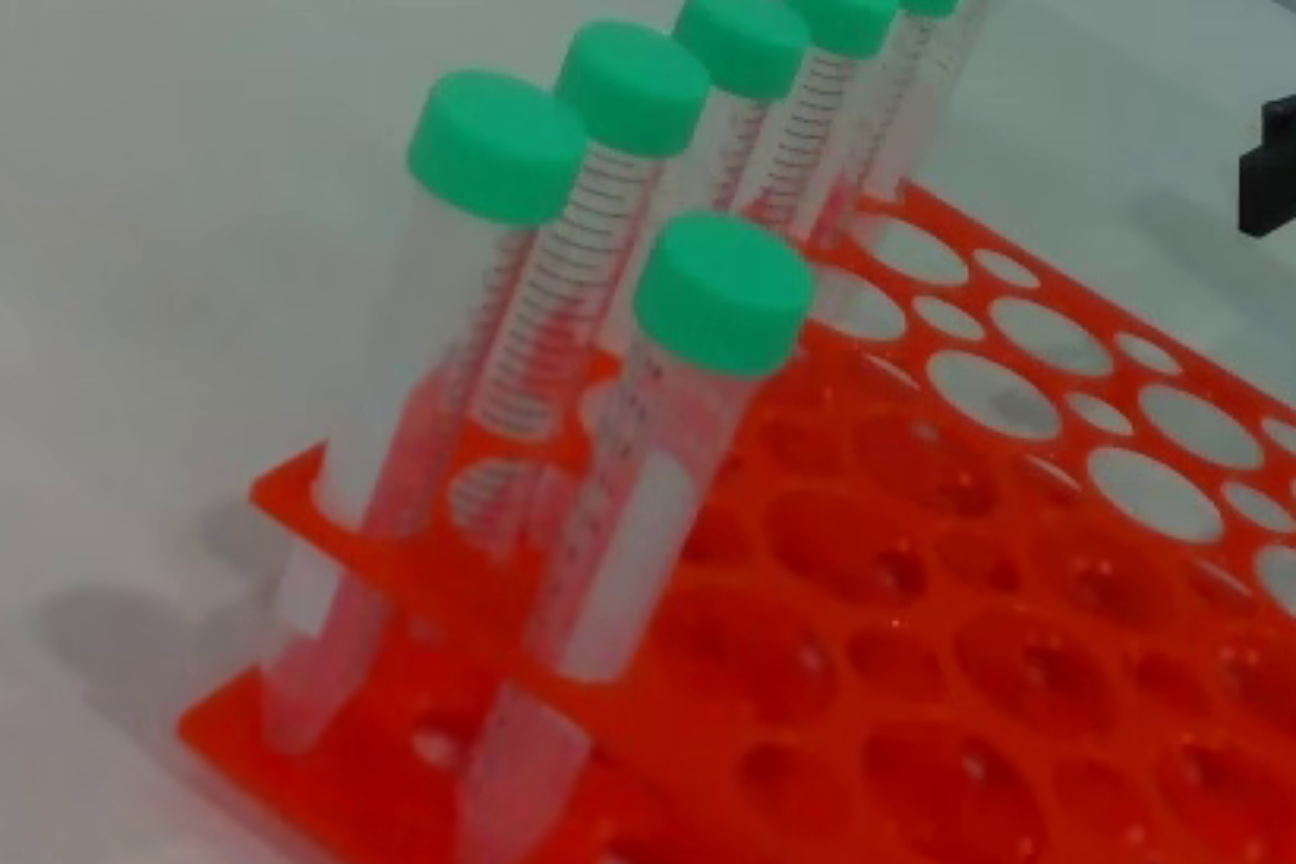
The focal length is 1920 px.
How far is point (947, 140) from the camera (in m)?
0.607
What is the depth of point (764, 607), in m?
0.289
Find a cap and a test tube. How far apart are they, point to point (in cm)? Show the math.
Cap: pixel (729, 291), depth: about 22.8 cm
Test tube: pixel (496, 149), depth: about 23.5 cm
Gap across the image: about 3.4 cm
Depth gap = 23.5 - 22.8 = 0.7 cm
Total distance = sqrt(gap across the image^2 + depth gap^2) = sqrt(3.4^2 + 0.7^2) = 3.5 cm
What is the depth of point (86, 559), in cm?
30.7
